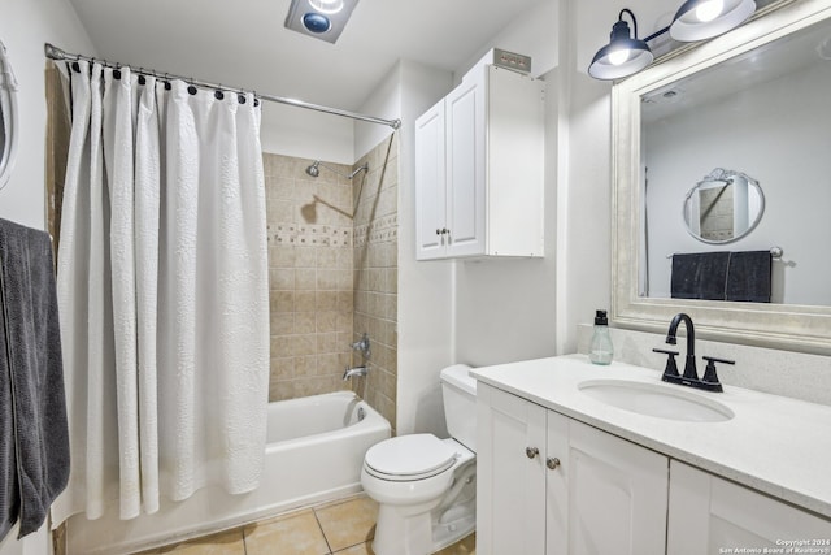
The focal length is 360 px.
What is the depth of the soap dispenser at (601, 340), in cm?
126.4
